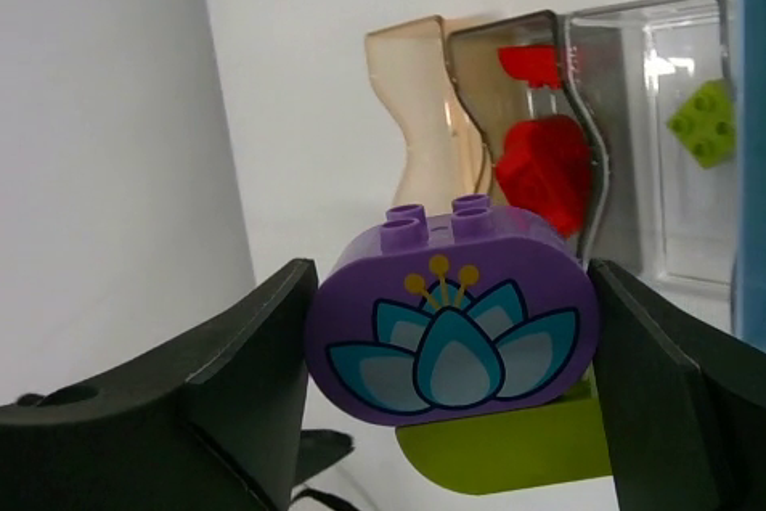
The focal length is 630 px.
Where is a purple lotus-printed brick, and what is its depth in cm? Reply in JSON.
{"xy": [452, 315], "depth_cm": 12.9}
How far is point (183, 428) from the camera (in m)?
0.07
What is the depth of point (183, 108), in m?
0.82
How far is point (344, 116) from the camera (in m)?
0.58
